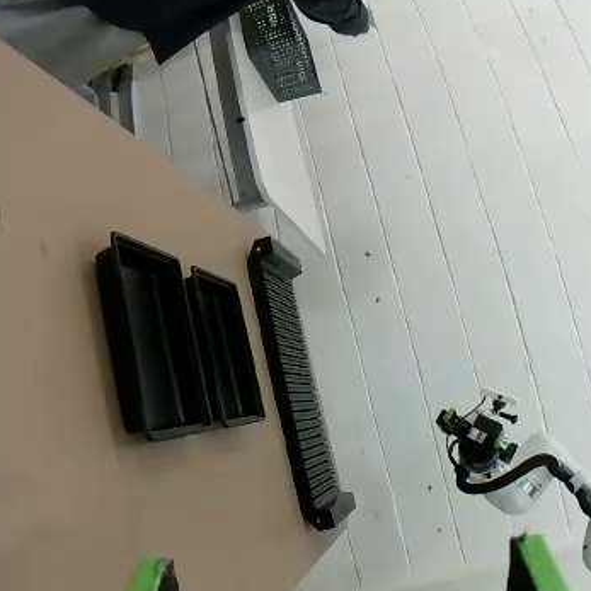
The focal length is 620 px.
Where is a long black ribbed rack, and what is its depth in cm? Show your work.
Pixel: (271, 264)
Edge pixels: (265, 237), (332, 526)
Size in the image = √((332 - 265)² + (526 - 237)²) = 297 px
Real size ≈ 46.7 cm
Depth = focal length × real size / size in the image = 620 × 46.7 / 297 = 97.5 cm
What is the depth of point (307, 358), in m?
1.105
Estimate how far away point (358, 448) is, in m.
2.135
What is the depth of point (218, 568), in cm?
61.3
